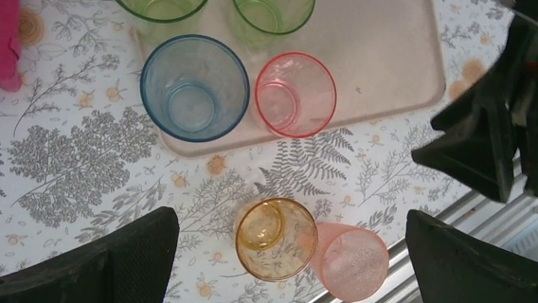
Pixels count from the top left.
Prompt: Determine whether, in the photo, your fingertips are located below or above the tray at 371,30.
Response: The fingertips appear below the tray at 371,30 in the photo.

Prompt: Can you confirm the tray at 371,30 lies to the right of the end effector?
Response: yes

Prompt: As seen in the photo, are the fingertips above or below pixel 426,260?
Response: In the photo, the fingertips are above pixel 426,260.

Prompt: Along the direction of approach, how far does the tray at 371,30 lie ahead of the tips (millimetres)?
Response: 367 mm or so.

